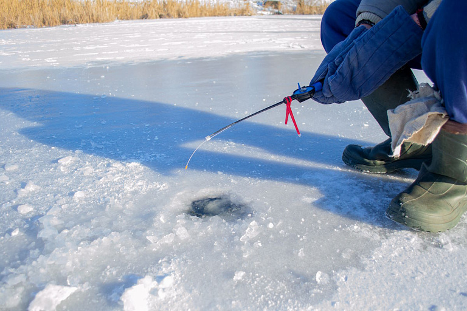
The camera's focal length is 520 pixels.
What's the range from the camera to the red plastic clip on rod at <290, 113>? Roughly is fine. Around 145 cm.
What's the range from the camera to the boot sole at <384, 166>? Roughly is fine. Around 161 cm.
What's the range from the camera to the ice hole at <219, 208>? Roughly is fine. Around 142 cm.
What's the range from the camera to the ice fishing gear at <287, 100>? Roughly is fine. Around 142 cm.
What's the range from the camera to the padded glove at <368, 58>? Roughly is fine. Around 138 cm.
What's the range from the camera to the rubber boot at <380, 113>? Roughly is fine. Around 163 cm.
